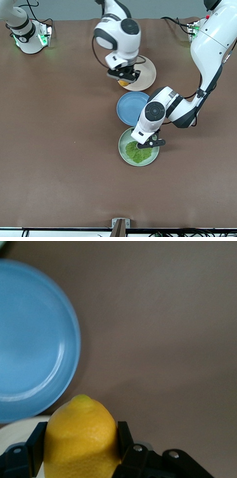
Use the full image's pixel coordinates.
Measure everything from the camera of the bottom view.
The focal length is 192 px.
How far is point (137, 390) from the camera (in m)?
0.27
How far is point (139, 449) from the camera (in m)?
0.11
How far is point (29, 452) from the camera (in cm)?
11.8
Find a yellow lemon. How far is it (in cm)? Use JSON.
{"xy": [81, 438], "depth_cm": 12.1}
